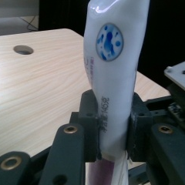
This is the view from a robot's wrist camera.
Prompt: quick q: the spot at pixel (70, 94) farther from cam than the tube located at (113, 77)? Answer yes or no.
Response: Yes.

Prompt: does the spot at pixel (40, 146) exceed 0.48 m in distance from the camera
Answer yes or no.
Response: No.

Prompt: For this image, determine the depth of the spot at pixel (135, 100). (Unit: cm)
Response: 9.1 cm.

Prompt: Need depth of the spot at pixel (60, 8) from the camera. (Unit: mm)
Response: 1332 mm.

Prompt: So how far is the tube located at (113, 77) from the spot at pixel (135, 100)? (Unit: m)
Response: 0.026 m.

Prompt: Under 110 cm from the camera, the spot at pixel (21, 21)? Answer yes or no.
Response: No.

